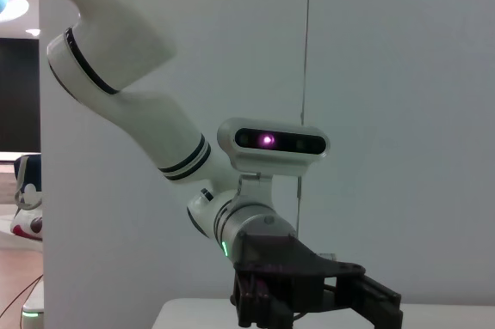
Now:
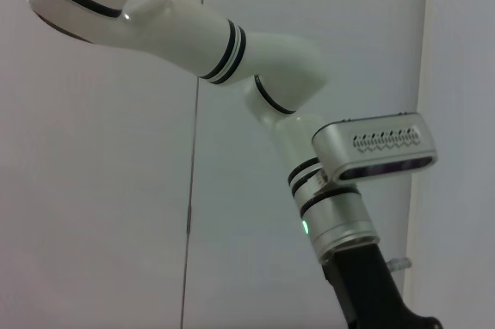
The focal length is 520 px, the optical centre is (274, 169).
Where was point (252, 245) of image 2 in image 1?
[366, 211]
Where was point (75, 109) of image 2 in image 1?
[185, 75]
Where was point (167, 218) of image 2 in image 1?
[277, 183]
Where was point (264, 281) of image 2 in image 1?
[379, 249]
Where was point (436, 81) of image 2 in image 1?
out of view
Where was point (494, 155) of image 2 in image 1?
out of view
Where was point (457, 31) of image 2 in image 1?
out of view
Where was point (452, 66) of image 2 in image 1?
out of view
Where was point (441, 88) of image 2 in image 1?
out of view
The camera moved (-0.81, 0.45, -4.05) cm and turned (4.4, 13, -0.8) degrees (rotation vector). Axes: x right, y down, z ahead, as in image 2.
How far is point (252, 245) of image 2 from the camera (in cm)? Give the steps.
Match in image 1: (366, 211)
Lens distortion: small
Without the rotation = (366, 211) rotated by (-4.4, -13, 0.8) degrees = (246, 251)
Parallax in x = 246 - 252 = -6 px, too small to triangulate
Estimated depth ≈ 84.6 cm
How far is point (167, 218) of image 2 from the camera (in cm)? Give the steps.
Match in image 1: (277, 183)
Lens distortion: small
Without the rotation = (277, 183) rotated by (-4.4, -13, 0.8) degrees = (156, 223)
Parallax in x = 156 - 167 = -11 px
Pixels from centre = 156 - 274 = -118 px
Depth = (focal length × move right - pixels from centre × move ahead) / parallax = (520 × (-0.81) - (-118) × (-4.05)) / (-11) = (-421.2 - 477.9) / (-11) = -899.1 / (-11) = 81.7 cm
